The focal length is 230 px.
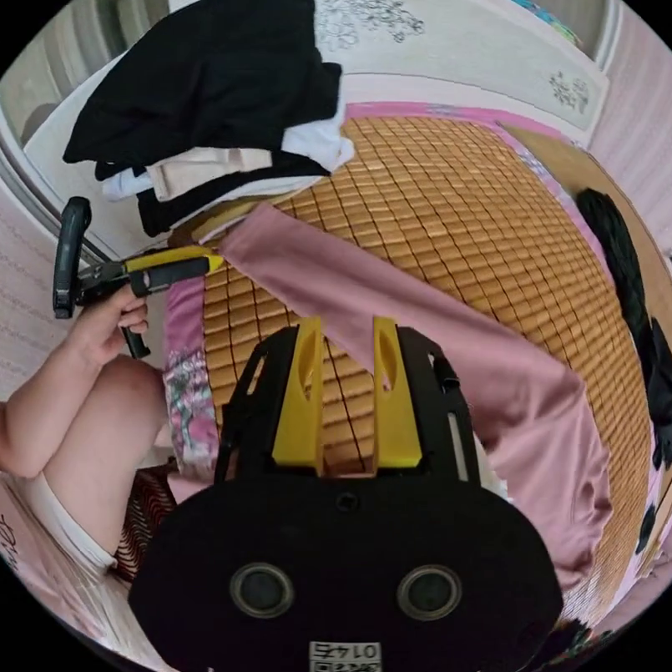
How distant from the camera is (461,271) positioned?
295mm

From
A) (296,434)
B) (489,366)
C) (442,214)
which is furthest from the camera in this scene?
(442,214)

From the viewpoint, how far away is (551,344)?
0.846 ft

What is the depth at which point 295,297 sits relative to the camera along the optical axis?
286 millimetres

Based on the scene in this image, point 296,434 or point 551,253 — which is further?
point 551,253

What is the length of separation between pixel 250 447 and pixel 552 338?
402 mm

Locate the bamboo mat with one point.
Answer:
(447, 186)

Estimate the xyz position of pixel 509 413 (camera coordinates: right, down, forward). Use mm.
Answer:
(211, 100, 232)

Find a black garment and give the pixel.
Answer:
[639, 310]

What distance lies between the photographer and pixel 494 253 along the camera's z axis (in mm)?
305

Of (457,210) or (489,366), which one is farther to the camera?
(457,210)

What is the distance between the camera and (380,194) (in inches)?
13.41

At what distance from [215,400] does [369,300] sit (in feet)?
0.720

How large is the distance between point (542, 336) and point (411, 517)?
36.2cm

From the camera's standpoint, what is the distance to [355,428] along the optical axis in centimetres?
23.9

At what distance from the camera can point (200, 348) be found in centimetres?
27.5

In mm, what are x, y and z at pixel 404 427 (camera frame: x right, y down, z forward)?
(21, 28, 67)

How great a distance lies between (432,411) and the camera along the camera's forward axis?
2.79 inches

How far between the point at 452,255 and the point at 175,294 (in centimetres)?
41.6
